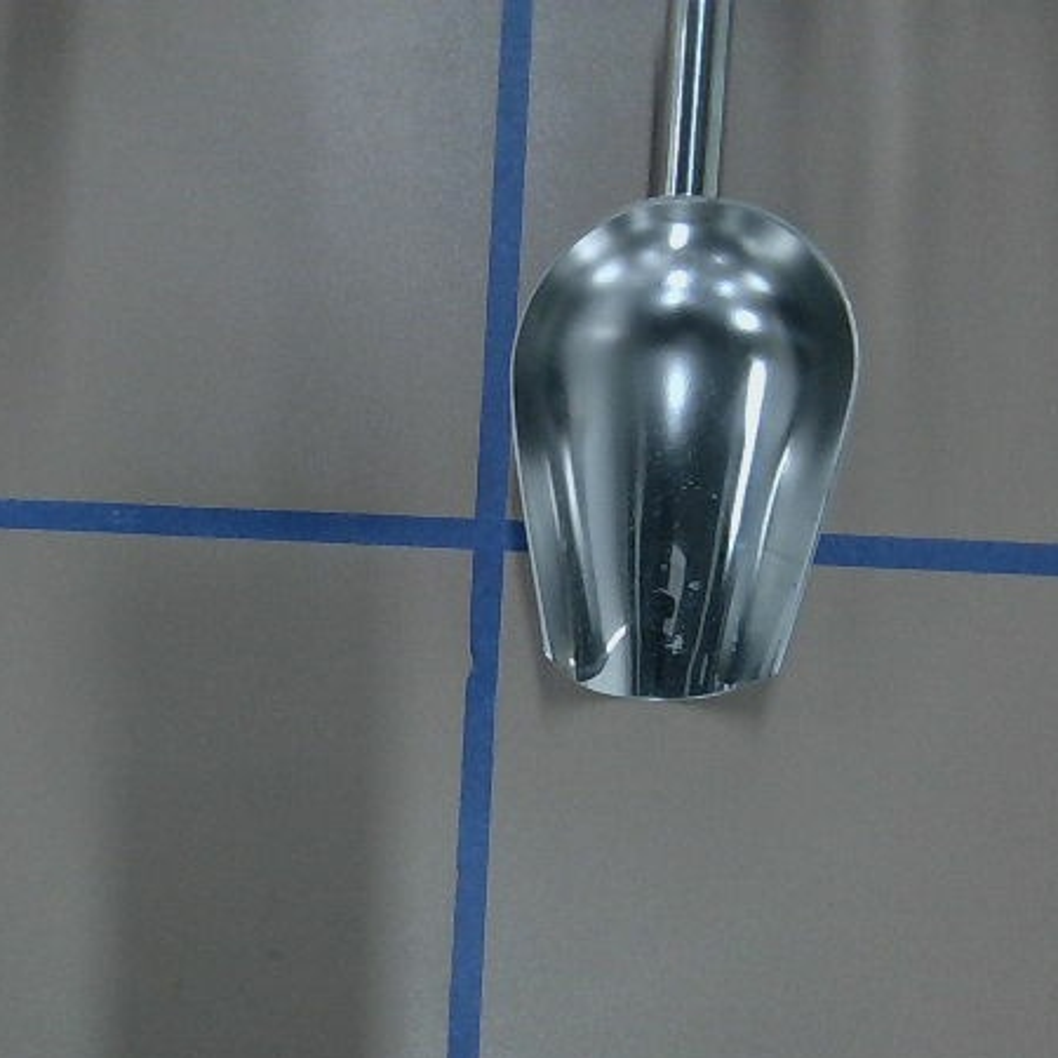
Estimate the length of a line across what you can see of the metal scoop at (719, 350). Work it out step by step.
Actual span ≈ 9.3 cm
Endpoints: (516, 350), (854, 350)
Apparent span = 854 - 516 = 338 px
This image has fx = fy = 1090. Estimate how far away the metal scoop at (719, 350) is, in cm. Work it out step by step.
Depth = focal length · actual span / apparent span = 1090 · 9.3 / 338 = 30.0 cm
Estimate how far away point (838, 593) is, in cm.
33.7
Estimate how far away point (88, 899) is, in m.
0.352
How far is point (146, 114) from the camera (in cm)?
36.1
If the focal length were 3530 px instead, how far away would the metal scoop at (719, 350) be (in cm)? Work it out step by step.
Depth = focal length · actual span / apparent span = 3530 · 9.3 / 338 = 97.1 cm
